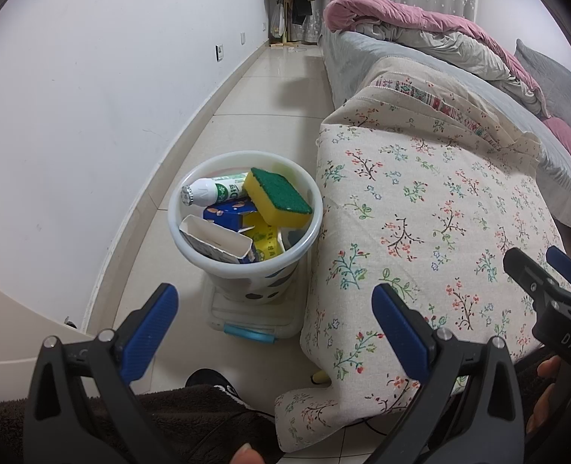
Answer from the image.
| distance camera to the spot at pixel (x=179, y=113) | 690 millimeters. |
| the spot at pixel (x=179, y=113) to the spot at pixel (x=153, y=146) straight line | 203 millimeters. |
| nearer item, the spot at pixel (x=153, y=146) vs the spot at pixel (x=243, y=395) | The spot at pixel (x=243, y=395). |
